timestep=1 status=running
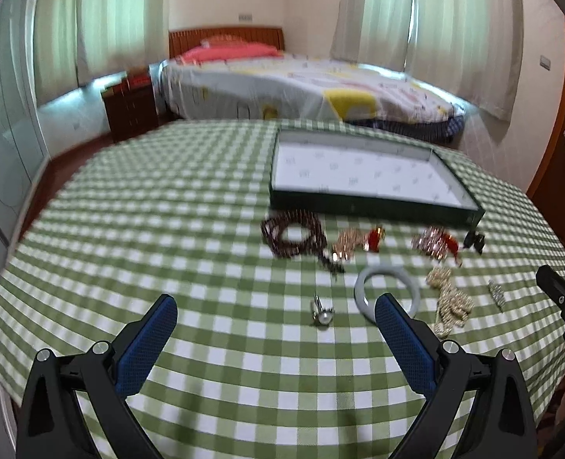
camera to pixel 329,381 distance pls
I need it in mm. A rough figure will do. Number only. 155
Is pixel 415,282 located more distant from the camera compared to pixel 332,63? No
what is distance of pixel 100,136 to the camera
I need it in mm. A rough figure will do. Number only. 1741
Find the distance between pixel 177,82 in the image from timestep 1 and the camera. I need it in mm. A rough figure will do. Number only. 1374
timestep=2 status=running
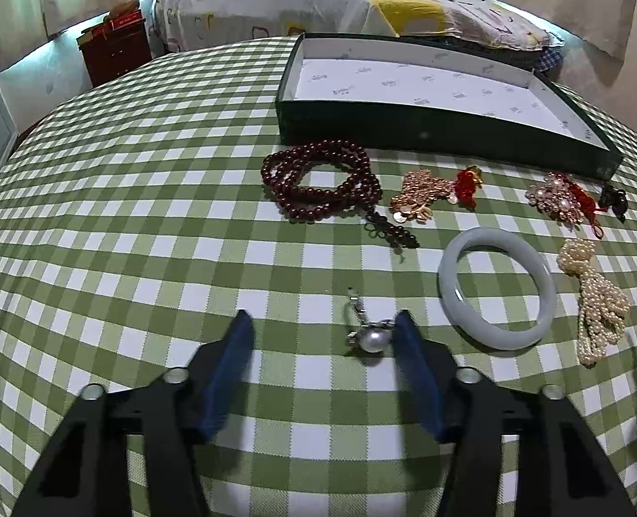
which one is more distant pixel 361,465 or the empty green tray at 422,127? empty green tray at 422,127
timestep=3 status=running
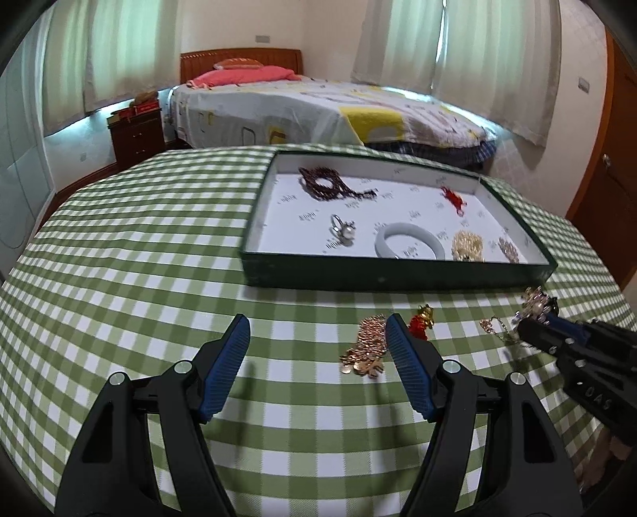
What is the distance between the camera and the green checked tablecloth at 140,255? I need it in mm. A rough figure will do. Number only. 195
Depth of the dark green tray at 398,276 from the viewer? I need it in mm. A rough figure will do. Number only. 175
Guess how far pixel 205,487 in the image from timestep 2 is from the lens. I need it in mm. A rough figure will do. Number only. 87
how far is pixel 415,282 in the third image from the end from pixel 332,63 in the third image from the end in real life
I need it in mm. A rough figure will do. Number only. 1929
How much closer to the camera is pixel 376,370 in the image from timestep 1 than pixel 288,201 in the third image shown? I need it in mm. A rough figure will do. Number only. 114
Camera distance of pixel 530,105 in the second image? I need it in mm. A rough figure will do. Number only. 274
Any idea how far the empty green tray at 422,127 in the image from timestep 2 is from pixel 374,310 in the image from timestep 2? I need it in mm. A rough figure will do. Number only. 131
